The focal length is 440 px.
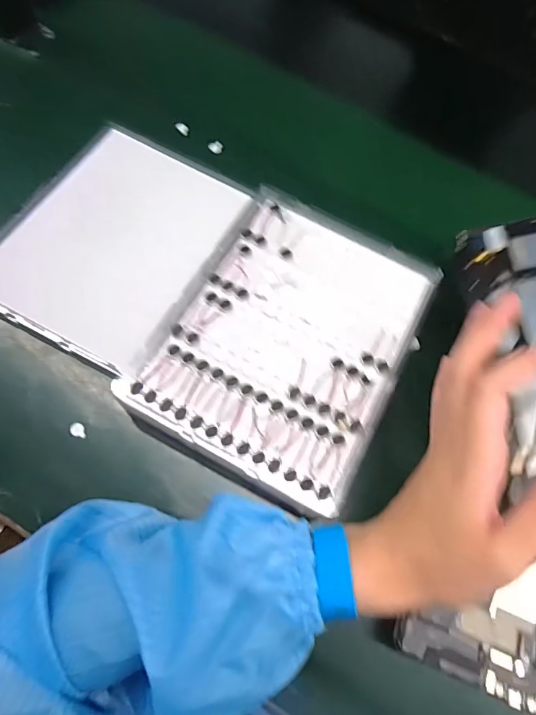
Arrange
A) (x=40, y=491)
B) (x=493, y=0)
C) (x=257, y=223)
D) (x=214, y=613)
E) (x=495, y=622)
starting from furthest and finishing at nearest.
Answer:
(x=493, y=0) > (x=257, y=223) > (x=40, y=491) > (x=495, y=622) > (x=214, y=613)

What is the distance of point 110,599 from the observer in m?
0.241

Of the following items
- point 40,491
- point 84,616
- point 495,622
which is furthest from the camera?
point 40,491

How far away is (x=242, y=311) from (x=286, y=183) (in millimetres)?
251

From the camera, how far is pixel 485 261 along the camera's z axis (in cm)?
32.8

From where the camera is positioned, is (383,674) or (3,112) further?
(3,112)

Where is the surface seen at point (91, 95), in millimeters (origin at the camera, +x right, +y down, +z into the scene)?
(-193, -288, 483)

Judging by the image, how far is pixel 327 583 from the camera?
9.10 inches

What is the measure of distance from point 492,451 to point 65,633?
0.787 feet

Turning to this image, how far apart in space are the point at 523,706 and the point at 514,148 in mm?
631

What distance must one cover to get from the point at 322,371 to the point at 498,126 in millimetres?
513

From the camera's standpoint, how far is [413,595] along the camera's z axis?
22.5cm

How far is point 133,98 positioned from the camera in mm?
502

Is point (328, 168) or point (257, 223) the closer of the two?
point (257, 223)

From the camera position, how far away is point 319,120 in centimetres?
45.9

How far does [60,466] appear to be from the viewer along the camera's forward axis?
31.8 centimetres

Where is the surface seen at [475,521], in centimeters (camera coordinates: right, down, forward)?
(10.0, 7.9, 20.8)

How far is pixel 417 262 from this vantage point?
0.358 m

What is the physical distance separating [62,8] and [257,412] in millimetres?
506

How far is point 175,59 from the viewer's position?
0.512m

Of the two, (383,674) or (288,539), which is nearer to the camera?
(288,539)

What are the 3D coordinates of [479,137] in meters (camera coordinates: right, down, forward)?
(0.303, -0.315, 0.610)

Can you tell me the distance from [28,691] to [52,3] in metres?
0.622
